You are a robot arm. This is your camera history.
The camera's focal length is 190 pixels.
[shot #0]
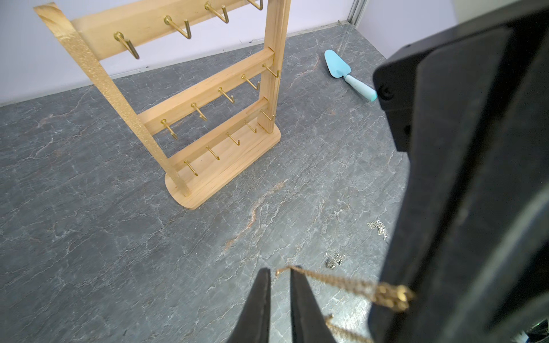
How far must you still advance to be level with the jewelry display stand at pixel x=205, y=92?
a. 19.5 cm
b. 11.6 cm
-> a.
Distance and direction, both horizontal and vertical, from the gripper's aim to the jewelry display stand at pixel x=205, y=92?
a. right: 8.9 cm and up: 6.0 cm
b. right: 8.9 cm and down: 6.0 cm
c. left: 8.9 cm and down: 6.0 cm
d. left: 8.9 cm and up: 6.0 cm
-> d.
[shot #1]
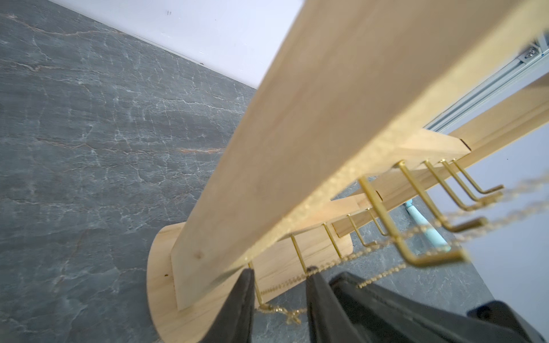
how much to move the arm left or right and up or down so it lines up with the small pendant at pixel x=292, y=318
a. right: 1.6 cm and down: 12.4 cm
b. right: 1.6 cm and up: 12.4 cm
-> a.
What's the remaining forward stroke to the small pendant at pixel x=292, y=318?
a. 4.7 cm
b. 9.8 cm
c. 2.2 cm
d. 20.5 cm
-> a.
